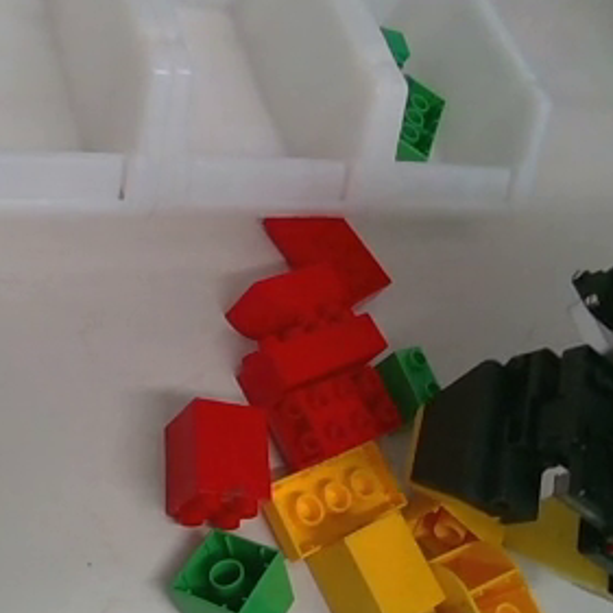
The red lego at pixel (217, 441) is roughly 3.9 cm across.
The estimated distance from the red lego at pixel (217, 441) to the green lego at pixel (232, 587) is 5.3 cm.
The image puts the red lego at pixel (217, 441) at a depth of 32.8 cm.
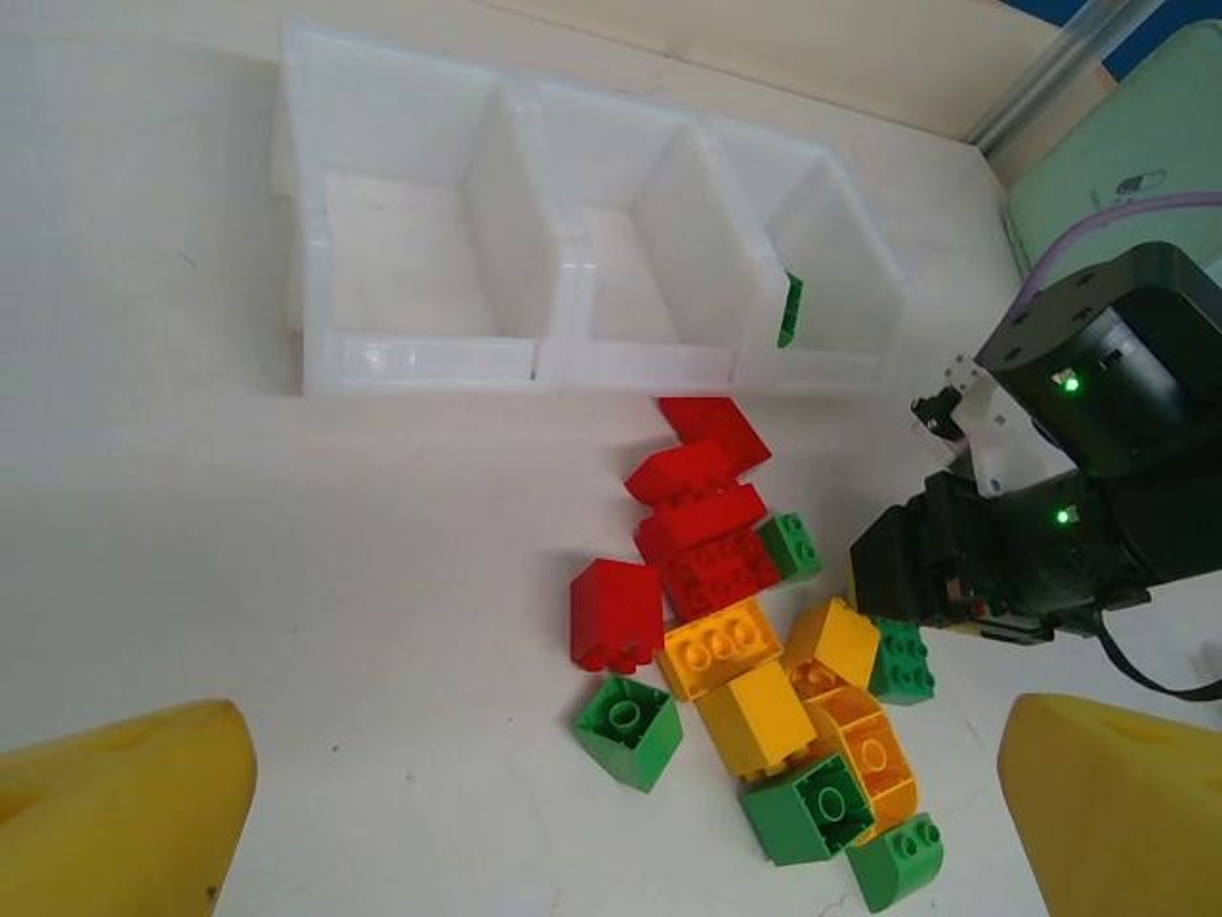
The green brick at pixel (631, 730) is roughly 3.9 cm across.
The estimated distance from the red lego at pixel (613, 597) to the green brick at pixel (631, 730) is 5.5 cm.
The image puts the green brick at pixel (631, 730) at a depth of 30.6 cm.
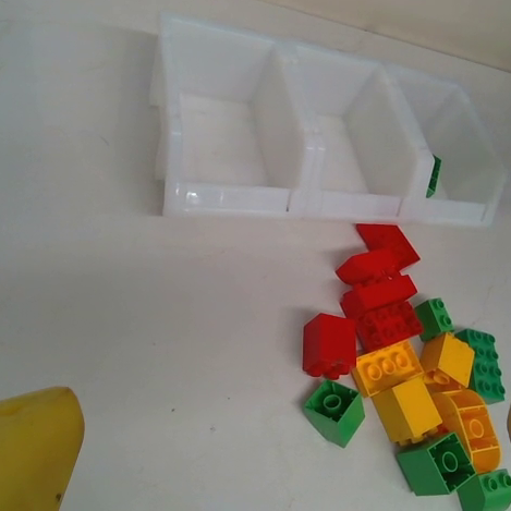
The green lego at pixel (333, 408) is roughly 4.1 cm across.
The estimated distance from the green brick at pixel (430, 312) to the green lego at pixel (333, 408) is 13.7 cm.
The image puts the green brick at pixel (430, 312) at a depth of 38.6 cm.
